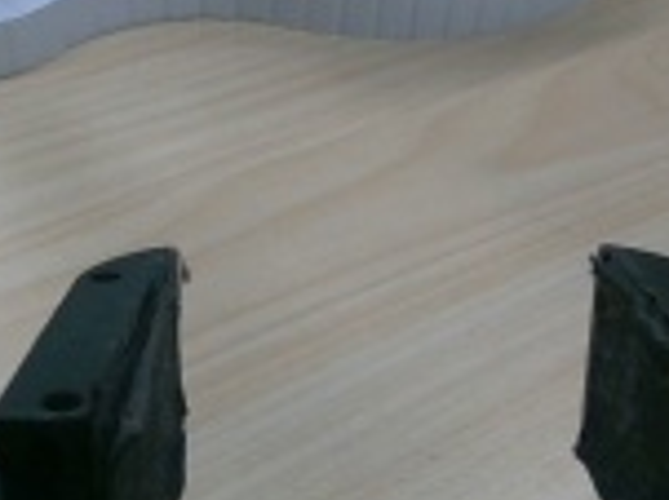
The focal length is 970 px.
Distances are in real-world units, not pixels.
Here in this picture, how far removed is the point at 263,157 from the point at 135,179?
3.1 centimetres

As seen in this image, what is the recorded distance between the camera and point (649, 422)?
0.291 feet

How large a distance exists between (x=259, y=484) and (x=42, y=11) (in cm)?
14.7

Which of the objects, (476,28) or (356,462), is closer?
(356,462)

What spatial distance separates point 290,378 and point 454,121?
0.100 m

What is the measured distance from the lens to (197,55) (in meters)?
0.262

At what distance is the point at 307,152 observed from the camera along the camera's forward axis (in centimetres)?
23.2

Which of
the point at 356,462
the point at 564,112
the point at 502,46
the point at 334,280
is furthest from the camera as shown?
the point at 502,46

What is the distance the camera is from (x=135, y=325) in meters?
0.086

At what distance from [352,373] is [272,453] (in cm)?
2.4

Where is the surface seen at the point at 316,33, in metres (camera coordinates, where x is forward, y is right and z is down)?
(0.278, -0.005, -0.063)

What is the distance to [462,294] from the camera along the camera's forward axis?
198 mm

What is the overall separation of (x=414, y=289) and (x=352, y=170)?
0.042 meters

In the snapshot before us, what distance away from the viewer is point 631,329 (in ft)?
0.301

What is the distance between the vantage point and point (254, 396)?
171 millimetres

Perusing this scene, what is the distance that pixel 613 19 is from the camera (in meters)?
0.302

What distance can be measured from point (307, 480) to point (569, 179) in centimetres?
11.1

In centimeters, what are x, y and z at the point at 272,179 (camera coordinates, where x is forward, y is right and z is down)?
(22.2, -1.4, -1.6)

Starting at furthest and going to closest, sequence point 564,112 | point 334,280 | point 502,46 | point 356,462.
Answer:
point 502,46, point 564,112, point 334,280, point 356,462

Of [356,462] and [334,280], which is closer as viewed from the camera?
[356,462]

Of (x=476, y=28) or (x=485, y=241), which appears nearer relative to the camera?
(x=485, y=241)

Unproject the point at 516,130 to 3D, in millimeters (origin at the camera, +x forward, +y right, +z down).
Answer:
(248, 47, -31)

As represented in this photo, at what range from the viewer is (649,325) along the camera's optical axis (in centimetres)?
8.8
